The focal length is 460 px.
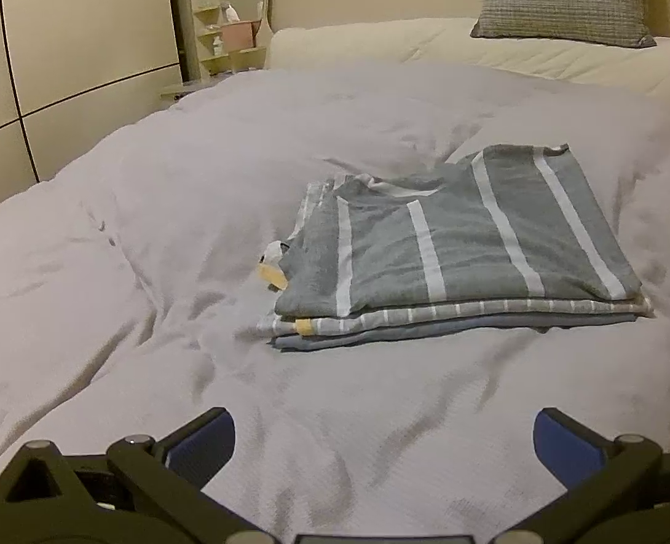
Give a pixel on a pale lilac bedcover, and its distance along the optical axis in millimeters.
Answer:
(86, 279), 548 millimeters

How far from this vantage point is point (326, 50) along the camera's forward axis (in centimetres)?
131.4

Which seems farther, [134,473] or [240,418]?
[240,418]

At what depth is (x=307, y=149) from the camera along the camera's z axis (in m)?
0.636

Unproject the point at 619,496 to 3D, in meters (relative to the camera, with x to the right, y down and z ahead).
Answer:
(0.050, 0.039, 0.063)

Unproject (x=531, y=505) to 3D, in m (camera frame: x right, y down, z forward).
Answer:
(0.102, 0.124, 0.205)

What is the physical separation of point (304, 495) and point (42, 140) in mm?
2101

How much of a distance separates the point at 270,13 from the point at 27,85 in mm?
1115

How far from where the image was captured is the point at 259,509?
0.236 metres

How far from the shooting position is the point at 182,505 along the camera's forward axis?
0.070 m

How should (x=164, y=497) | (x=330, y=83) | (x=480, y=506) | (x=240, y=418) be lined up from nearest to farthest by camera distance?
1. (x=164, y=497)
2. (x=480, y=506)
3. (x=240, y=418)
4. (x=330, y=83)

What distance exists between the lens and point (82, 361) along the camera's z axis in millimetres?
419

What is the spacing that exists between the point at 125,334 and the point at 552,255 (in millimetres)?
429

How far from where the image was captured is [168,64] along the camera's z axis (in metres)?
2.043

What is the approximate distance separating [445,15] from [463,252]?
3.463 feet

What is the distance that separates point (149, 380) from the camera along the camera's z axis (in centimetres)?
36.9

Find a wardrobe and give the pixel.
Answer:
(26, 32)

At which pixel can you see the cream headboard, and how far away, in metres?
[578,56], 0.789 metres

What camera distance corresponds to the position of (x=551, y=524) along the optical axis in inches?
2.31

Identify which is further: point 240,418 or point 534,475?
point 240,418
